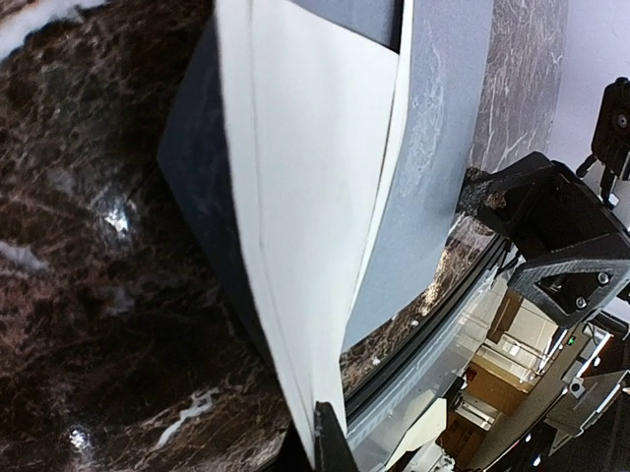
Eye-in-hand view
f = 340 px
Which is nearer to us in this shot, the spot at (x=556, y=224) or the spot at (x=477, y=82)?
the spot at (x=477, y=82)
How far apart are the spot at (x=556, y=224) and the spot at (x=42, y=410) in real space, point to point?
roughly 10.6 inches
From the viewpoint of this shot, is the spot at (x=444, y=71) under 3 inches away? Return a boolean.
false
Determine the additional camera distance of the spot at (x=368, y=298) over the spot at (x=42, y=410).
roughly 3.6 inches
The spot at (x=477, y=82) is how far from the spot at (x=486, y=442)?
roughly 236.3 inches
Determine whether the spot at (x=486, y=442) is located at a distance greater than 380 inches from the camera. Return a boolean.
false
distance camera the spot at (x=431, y=435)
roughly 24.9 inches
